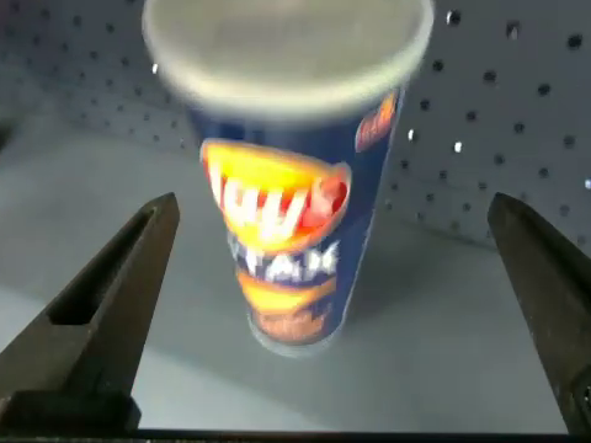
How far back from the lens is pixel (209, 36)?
3.6 inches
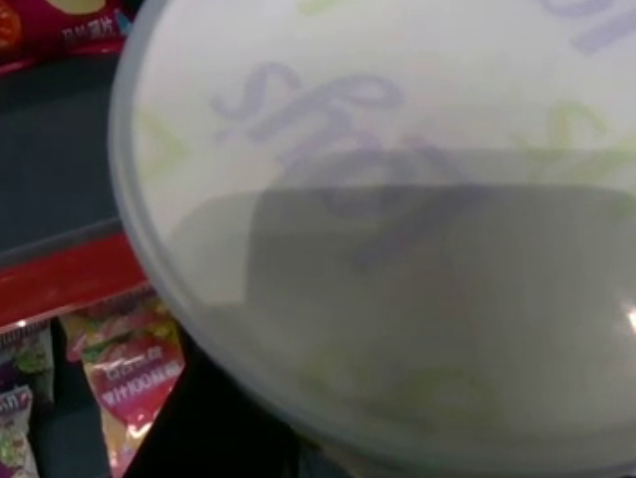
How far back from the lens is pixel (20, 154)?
16.7 inches
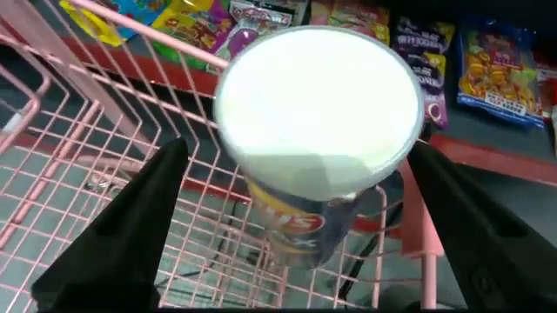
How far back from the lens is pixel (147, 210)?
3.5 inches
